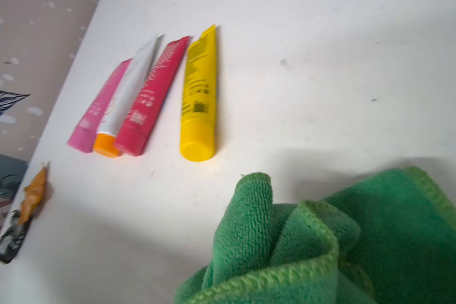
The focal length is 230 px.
Operator: Taking the yellow tube located at (199,87) as reference, does the green cloth located at (374,265) lie to the right or left of it in the picture?
A) left
B) right
Robot: B) right
Operator: Taking the pink tube located at (83,137) as the reference point, is the yellow tube located at (199,87) to the right or to the left in the picture?
A) right
B) left
Robot: A) right
Operator: Suppose the fingers open to 7 cm. Is the yellow tube located at (199,87) too wide to slip between them?
A) Yes
B) No
Robot: B) No
